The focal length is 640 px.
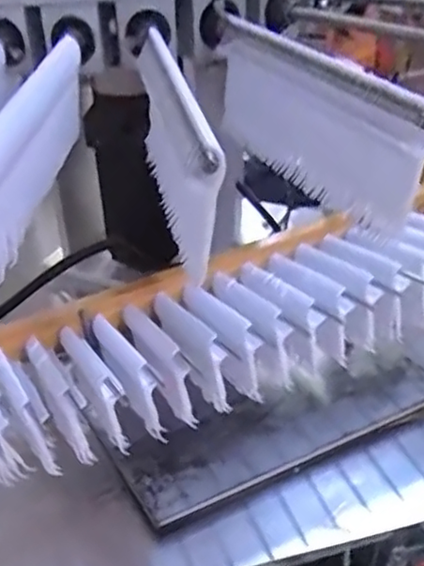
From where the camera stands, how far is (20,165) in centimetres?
34.5

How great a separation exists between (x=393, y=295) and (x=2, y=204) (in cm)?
32.7

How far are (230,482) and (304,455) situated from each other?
69 millimetres

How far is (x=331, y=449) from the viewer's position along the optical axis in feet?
1.771

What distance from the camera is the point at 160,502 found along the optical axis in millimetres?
486

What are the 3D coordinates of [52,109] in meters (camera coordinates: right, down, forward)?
(-0.099, -0.104, 0.400)

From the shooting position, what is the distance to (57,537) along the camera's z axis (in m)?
1.142

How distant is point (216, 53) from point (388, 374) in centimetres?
32.3

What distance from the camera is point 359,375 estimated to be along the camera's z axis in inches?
24.53

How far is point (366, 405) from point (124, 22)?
14.39 inches

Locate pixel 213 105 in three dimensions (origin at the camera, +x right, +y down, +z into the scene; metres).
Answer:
(-0.001, -0.131, 0.506)

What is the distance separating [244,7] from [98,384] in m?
0.286

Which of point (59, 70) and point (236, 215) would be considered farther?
point (236, 215)

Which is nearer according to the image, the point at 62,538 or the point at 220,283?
the point at 220,283

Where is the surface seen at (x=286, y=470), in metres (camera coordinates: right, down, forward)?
(0.062, 0.157, 0.523)

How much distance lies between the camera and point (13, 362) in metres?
0.471

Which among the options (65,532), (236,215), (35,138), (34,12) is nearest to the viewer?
(35,138)

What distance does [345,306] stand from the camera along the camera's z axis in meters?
0.507

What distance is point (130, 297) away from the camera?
0.521m

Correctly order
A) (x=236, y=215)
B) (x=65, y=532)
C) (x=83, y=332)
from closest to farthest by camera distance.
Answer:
(x=83, y=332)
(x=236, y=215)
(x=65, y=532)

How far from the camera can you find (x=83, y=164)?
72.7 cm

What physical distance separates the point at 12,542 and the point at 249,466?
827 mm

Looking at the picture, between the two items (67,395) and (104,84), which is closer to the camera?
(67,395)
